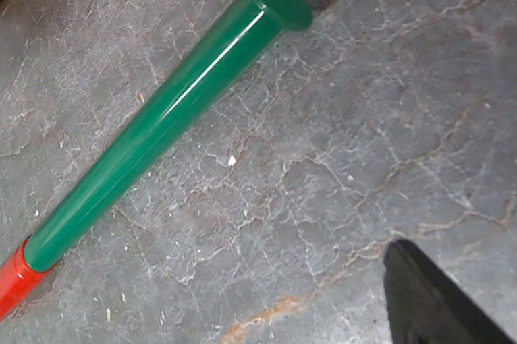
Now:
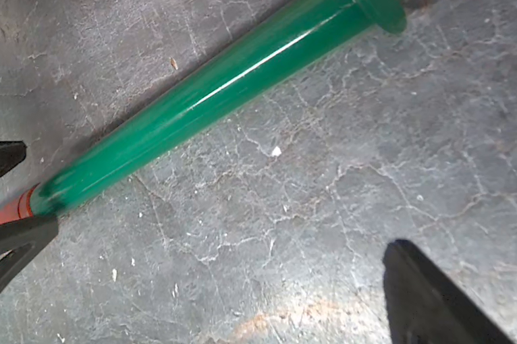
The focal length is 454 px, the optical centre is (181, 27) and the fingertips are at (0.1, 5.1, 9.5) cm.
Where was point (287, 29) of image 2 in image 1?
[216, 44]
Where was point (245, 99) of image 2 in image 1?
[197, 115]
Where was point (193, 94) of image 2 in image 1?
[149, 117]
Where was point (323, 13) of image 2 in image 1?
[241, 25]
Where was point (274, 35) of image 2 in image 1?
[206, 51]
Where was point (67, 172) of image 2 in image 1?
[54, 216]
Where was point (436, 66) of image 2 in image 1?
[345, 56]
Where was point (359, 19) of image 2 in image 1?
[270, 25]
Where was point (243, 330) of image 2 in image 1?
[224, 343]
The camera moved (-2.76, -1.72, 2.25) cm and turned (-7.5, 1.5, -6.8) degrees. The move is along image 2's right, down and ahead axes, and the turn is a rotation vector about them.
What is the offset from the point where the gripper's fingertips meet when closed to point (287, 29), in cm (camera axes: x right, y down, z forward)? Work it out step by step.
In image 1: (216, 44)
Lens distortion: small
Without the rotation = (216, 44) rotated by (7.5, -1.5, 6.8) degrees = (205, -12)
Disparity in x = 205 - 287 = -82 px
Pixels from centre = 205 - 181 = 24 px
Depth = (focal length · move right - pixels from centre · move ahead) / disparity = (454 · (-2.76) - 24 · 2.25) / (-82) = (-1253.04 - 54) / (-82) = -1307.04 / (-82) = 15.9 cm
Right of the camera = (x - centre x) · depth / focal length = (287 - 181) · 15.9 / 454 = 3.7 cm
Down from the camera = (y - centre y) · depth / focal length = (29 - 27) · 15.9 / 454 = 0.1 cm
From the fingertips = (right, down, depth) - fingertips = (3.7, 0.1, 15.9) - (0.1, 5.1, 9.5) = (3.6, -5.0, 6.4) cm
If I closed now, would that point be between the fingertips? no
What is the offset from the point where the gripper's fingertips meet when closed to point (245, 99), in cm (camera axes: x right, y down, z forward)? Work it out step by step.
In image 1: (197, 115)
Lens distortion: small
Without the rotation = (197, 115) rotated by (7.5, -1.5, 6.8) degrees = (178, 55)
Disparity in x = 178 - 245 = -67 px
Pixels from centre = 178 - 181 = -3 px
Depth = (focal length · move right - pixels from centre · move ahead) / disparity = (454 · (-2.76) - (-3) · 2.25) / (-67) = (-1253.04 - (-6.75)) / (-67) = -1246.29 / (-67) = 18.6 cm
Right of the camera ≈ 2.6 cm
Down from the camera ≈ 2.7 cm
From the fingertips = (right, down, depth) - fingertips = (2.6, 2.7, 18.6) - (0.1, 5.1, 9.5) = (2.5, -2.4, 9.1) cm
If I closed now, would that point be between the fingertips? no
